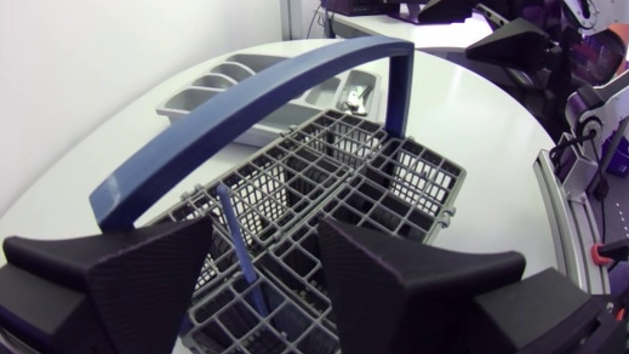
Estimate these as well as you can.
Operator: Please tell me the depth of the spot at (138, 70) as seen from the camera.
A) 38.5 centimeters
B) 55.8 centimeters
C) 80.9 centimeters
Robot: B
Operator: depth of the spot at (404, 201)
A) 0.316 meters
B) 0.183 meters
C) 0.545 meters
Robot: B
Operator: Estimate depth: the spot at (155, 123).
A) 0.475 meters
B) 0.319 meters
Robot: A
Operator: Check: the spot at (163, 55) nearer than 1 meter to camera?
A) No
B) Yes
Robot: B
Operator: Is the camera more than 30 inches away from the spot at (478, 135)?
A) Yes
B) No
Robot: B
